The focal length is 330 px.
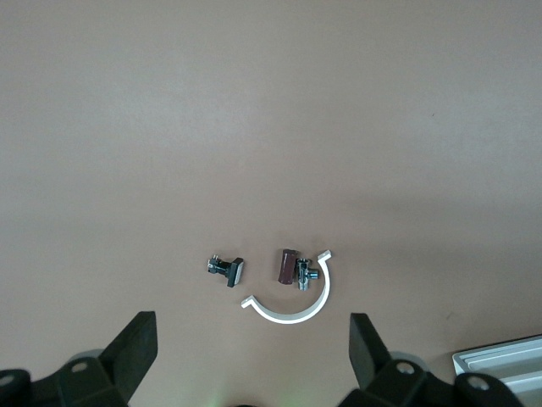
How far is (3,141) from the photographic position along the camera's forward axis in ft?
2.030

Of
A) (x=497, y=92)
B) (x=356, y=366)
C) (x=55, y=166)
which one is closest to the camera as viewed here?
(x=356, y=366)

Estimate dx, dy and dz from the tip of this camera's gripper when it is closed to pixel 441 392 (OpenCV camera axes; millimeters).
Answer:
(63, -4, -63)

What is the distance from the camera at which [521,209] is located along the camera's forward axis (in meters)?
0.594

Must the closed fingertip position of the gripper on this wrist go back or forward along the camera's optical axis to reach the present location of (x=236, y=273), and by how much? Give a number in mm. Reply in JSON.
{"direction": "forward", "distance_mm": 451}

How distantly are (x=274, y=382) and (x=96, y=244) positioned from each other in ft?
1.504

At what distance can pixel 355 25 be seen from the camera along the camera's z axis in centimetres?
55.5

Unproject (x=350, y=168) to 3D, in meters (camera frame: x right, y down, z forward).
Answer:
(0.139, -0.070, 0.597)

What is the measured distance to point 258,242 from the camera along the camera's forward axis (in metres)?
0.628

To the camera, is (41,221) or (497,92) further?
(41,221)

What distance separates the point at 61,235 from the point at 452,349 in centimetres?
80.9

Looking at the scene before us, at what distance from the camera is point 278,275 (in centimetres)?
63.8

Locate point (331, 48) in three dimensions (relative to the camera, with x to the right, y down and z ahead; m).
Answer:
(0.100, -0.273, 0.563)

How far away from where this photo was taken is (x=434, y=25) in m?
0.549

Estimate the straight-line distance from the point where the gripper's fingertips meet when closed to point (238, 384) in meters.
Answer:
0.606

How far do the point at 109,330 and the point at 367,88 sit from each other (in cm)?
69.1

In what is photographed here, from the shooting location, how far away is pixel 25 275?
2.176 ft

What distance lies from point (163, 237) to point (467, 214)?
57.5 cm

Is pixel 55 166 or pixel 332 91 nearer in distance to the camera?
pixel 332 91

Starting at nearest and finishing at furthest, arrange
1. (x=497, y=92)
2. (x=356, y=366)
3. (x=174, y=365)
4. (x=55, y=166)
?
(x=356, y=366) → (x=497, y=92) → (x=55, y=166) → (x=174, y=365)

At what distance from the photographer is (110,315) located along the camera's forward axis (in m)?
0.670

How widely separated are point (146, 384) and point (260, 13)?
76.3 cm

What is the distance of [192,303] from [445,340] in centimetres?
50.8

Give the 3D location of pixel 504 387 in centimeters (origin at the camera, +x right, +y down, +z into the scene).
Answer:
(7.1, 5.6, 10.1)

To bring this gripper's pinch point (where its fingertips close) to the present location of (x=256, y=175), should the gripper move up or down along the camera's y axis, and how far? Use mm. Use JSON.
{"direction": "up", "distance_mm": 120}

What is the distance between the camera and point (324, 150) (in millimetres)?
593

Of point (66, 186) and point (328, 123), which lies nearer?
point (328, 123)
